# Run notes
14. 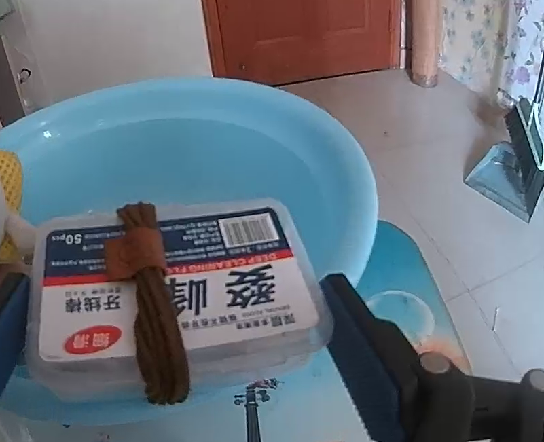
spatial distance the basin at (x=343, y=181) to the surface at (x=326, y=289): 97 millimeters
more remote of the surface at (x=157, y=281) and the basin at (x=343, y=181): The basin at (x=343, y=181)
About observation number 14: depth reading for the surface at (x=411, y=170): 1228 millimeters
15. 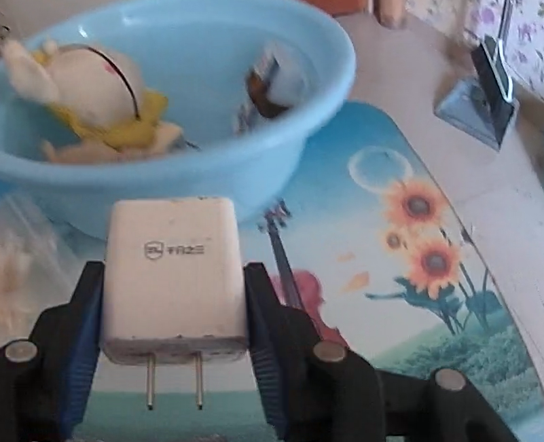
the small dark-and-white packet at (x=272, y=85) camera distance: 246 millimeters
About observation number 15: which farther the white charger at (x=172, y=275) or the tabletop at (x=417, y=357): The tabletop
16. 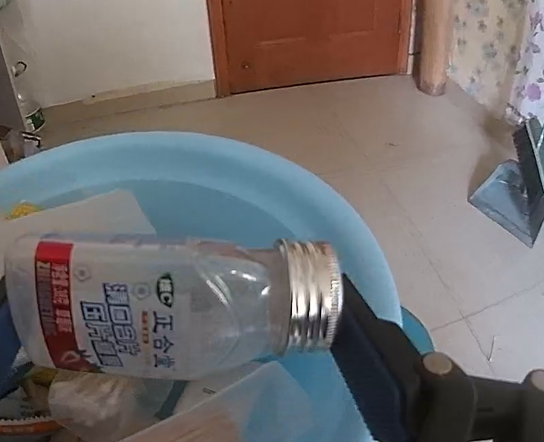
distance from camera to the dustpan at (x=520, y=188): 1126 millimeters
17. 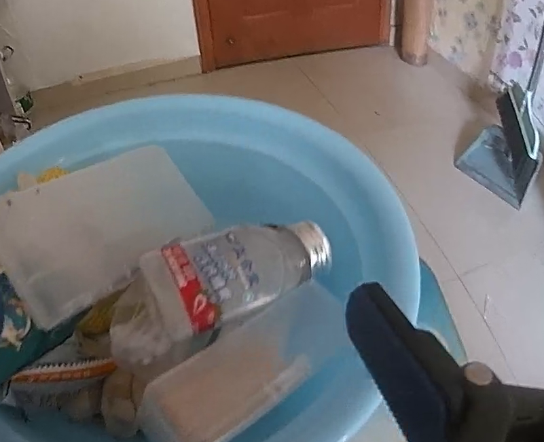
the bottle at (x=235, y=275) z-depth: 164 millimeters
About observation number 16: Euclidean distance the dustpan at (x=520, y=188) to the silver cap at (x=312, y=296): 1284 millimeters
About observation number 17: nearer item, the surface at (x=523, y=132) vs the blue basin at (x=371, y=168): The blue basin at (x=371, y=168)
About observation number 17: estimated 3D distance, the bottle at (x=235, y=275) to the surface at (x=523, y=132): 1154 millimeters
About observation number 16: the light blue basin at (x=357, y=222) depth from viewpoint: 189 millimeters
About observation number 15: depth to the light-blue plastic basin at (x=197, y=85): 329 millimeters
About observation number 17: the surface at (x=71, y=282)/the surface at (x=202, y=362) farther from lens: The surface at (x=71, y=282)
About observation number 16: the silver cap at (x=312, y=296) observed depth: 102 millimeters
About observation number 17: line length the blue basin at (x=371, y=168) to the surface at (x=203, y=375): 133 millimeters
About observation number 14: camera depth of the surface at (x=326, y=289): 109 millimeters
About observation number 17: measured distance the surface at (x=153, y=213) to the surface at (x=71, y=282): 57 millimeters
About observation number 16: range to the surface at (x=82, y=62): 1320 millimeters
